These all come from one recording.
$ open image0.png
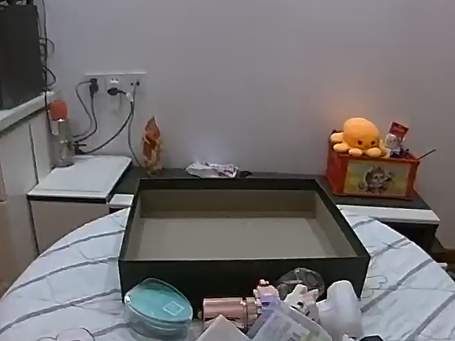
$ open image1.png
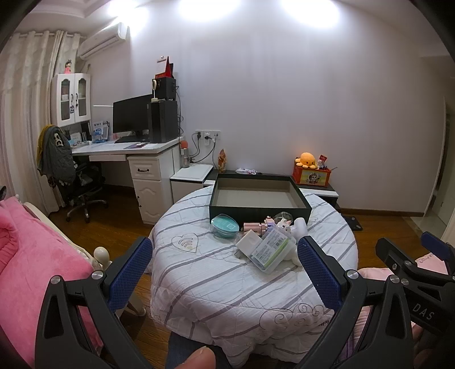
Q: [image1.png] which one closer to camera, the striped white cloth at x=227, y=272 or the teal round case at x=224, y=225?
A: the striped white cloth
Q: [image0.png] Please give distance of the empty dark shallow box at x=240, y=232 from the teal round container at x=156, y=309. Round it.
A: 24 centimeters
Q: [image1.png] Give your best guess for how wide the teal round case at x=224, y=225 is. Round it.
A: 7 centimeters
